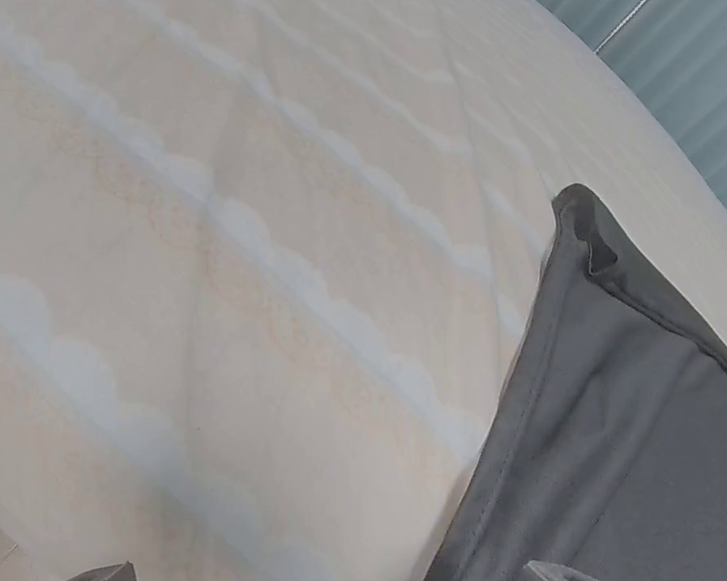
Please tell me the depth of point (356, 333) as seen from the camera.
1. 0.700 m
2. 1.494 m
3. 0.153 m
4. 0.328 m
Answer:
3.
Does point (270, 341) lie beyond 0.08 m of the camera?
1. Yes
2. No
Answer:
1.
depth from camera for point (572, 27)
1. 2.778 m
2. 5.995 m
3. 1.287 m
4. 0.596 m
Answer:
3.
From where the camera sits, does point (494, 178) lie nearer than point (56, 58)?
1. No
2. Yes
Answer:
1.
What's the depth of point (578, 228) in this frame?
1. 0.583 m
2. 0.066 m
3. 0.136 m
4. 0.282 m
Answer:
4.
